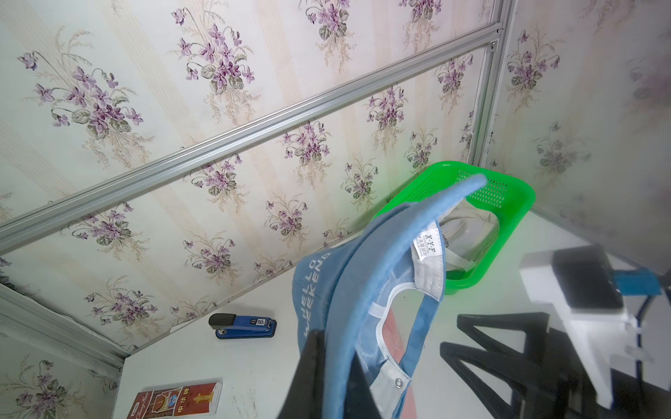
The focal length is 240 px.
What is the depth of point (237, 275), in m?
0.665
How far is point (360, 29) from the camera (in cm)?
50.0
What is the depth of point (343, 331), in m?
0.073
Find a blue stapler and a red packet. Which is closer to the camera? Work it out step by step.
Blue stapler: pixel (231, 326), depth ~ 54.6 cm
Red packet: pixel (189, 400), depth ~ 48.4 cm
Depths: 48.4 < 54.6
Closer: red packet
